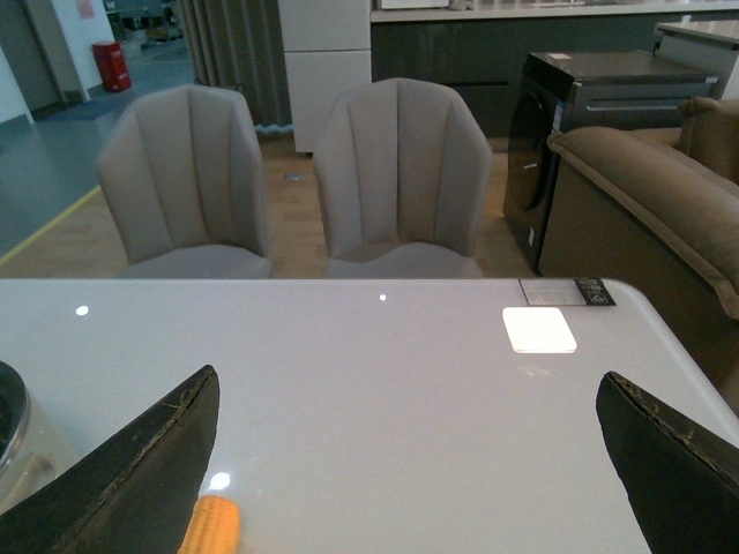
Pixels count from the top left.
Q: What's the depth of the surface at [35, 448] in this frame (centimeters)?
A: 36.5 centimeters
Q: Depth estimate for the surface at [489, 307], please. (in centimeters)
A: 72.5 centimeters
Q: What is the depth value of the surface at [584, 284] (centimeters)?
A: 77.3 centimeters
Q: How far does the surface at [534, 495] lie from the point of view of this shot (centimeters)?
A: 45.6 centimeters
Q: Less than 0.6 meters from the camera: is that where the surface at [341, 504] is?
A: yes
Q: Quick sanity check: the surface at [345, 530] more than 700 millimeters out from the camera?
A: no
